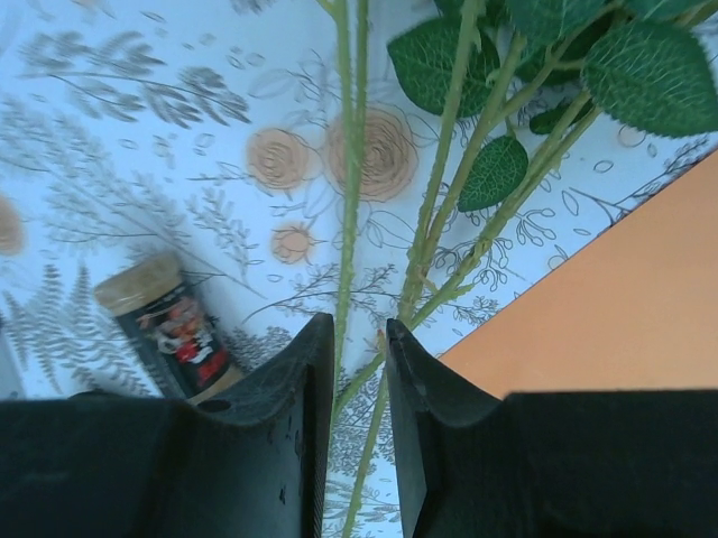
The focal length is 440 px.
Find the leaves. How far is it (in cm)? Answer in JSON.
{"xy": [494, 174], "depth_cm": 15.2}
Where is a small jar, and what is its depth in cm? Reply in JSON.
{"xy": [168, 325], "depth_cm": 20.4}
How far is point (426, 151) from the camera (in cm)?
17.6
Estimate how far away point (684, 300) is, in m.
0.177
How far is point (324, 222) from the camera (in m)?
0.198
